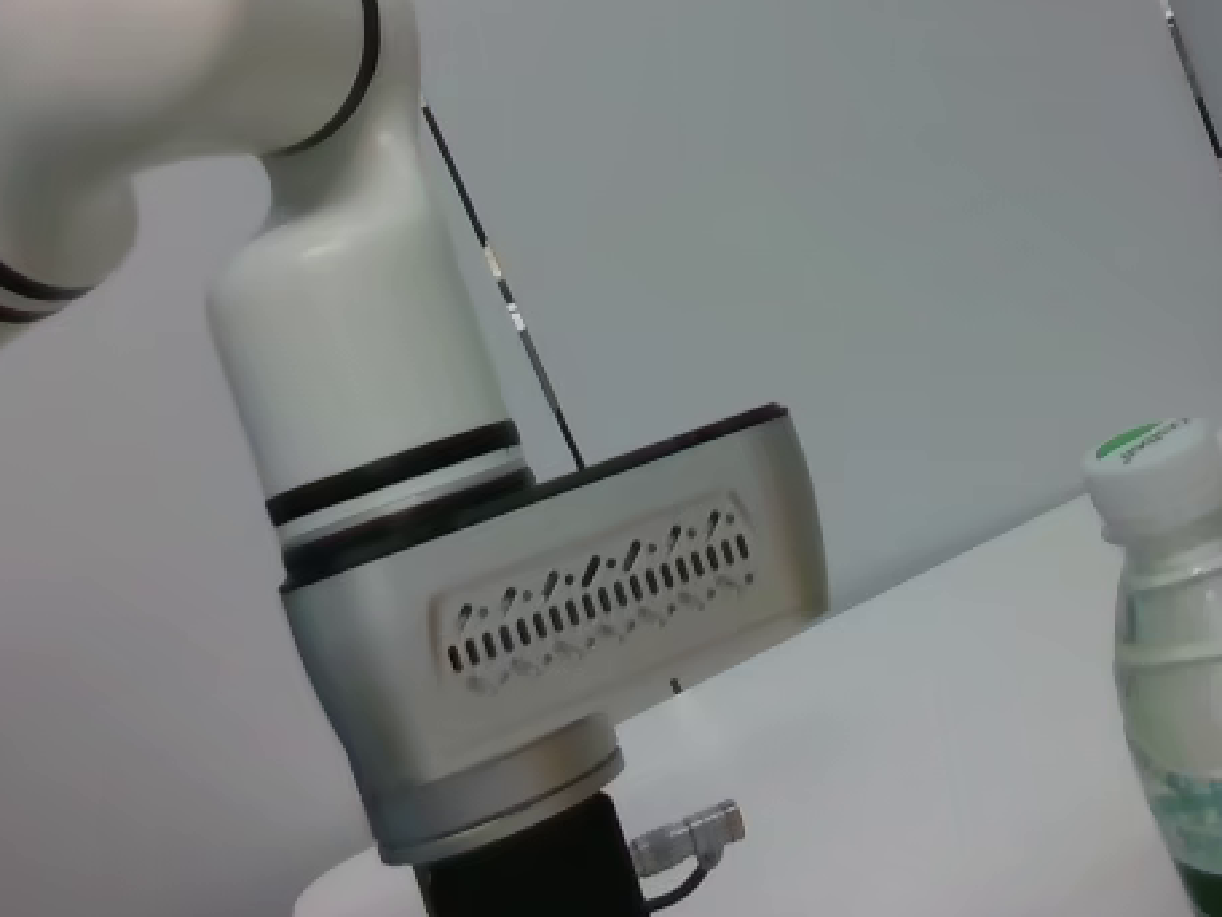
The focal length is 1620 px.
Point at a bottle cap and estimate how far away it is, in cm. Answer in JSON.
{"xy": [1161, 475], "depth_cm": 37.1}
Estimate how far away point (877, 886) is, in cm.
60.0
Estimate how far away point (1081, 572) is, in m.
0.82
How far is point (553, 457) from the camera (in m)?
0.88
